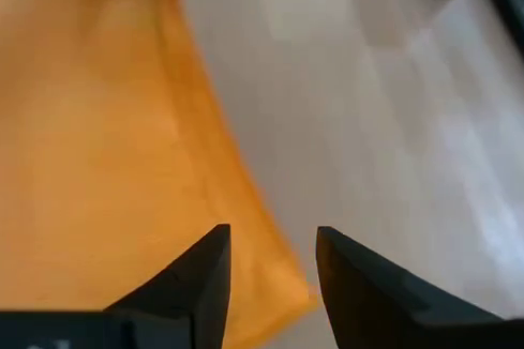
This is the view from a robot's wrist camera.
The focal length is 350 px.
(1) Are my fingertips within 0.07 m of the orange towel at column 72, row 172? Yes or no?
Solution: no
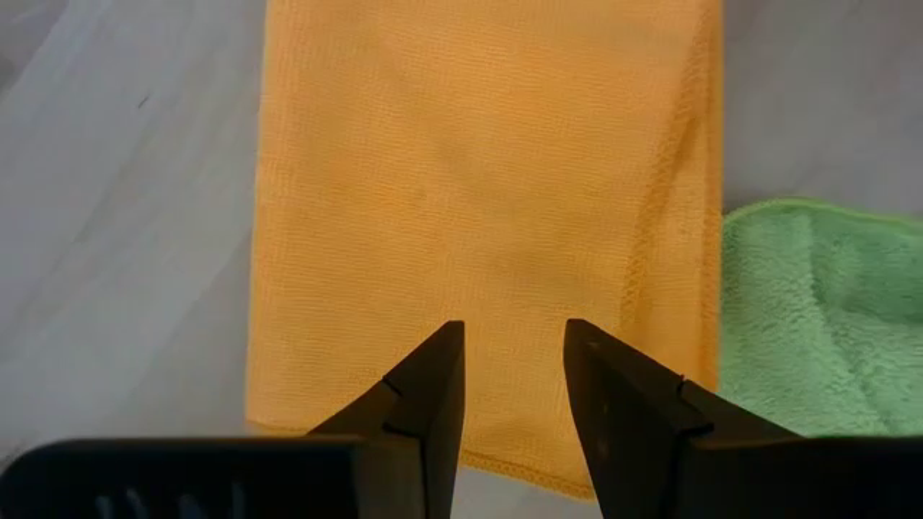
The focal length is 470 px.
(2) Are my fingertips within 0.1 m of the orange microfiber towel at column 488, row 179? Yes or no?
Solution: yes
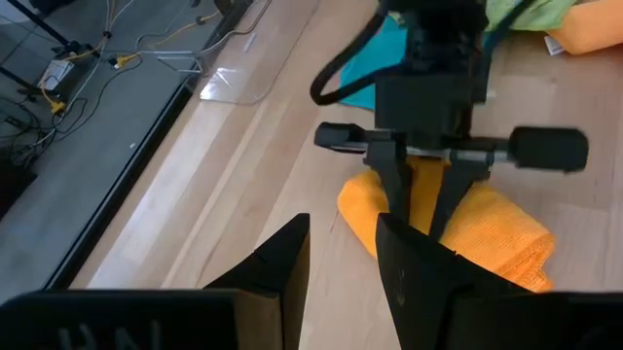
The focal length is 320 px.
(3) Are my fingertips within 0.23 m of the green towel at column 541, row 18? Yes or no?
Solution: no
